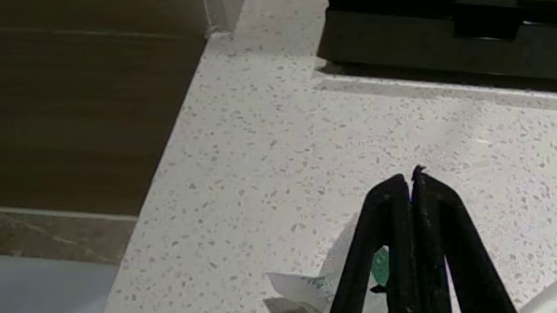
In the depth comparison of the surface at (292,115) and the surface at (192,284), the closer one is the surface at (192,284).
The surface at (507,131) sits 397 mm from the camera.
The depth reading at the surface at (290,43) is 485 mm.
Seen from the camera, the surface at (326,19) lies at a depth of 415 mm.
